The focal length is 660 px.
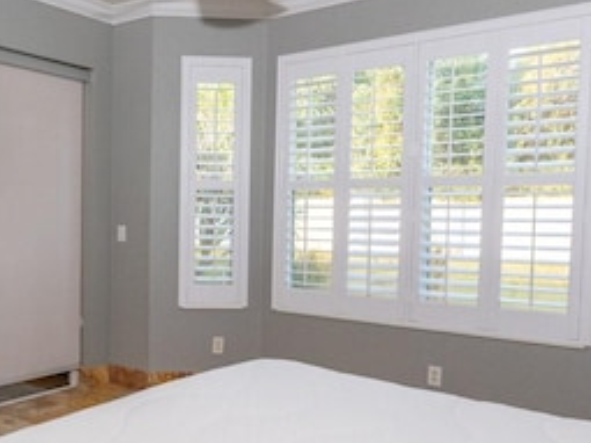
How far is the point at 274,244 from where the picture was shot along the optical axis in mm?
4511

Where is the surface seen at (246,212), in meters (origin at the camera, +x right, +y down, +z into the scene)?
(-0.36, -0.06, 4.55)

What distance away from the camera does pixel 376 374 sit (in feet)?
13.9

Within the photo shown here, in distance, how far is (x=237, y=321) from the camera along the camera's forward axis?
454 centimetres

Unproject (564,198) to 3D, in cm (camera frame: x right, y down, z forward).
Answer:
(130, -11, 382)

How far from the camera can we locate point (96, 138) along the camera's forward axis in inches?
172

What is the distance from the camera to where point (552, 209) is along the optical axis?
12.6 ft

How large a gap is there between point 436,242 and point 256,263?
117 cm

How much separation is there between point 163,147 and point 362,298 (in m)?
1.61

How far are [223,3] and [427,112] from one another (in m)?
1.48

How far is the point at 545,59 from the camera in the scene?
12.7 ft

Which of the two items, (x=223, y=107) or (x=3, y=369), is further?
(x=223, y=107)

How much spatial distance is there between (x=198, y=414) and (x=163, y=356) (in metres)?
2.72

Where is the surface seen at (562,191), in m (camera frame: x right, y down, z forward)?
(1.29, -0.14, 3.83)

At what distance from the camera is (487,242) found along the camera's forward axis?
395cm

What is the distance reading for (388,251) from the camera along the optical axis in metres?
4.19

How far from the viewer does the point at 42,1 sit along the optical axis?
391cm

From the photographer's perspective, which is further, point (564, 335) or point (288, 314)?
point (288, 314)

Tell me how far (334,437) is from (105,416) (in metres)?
0.59

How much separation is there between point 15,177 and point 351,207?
83.0 inches
